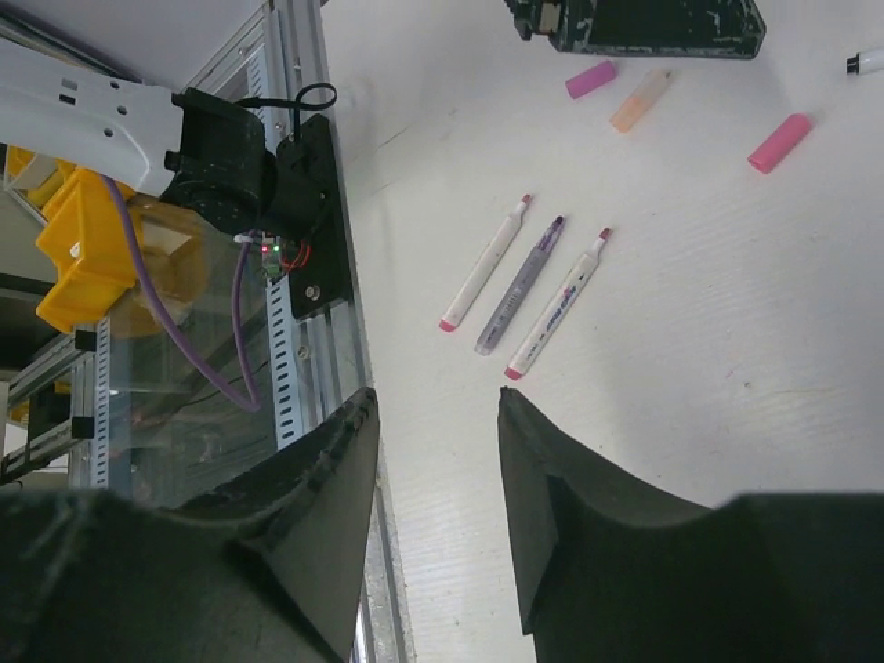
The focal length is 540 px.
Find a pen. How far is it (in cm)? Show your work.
Location: (542, 252)
Opposite edges: (481, 352), (562, 217)
Size in pixels = sqrt((562 - 481)**2 + (352 - 217)**2) = 157 px
Real size ~ 10.4 cm
Depth = focal length * real size / size in pixels = 540 * 10.4 / 157 = 35.8 cm
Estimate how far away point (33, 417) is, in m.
0.81
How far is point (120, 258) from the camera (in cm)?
66.9
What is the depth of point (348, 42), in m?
0.52
